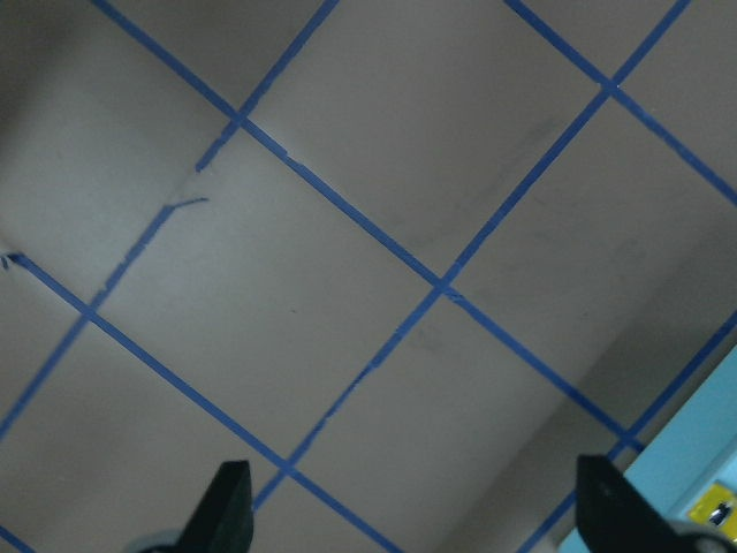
Estimate how far from the lens the bin is. (in cm) Just the number.
44.5
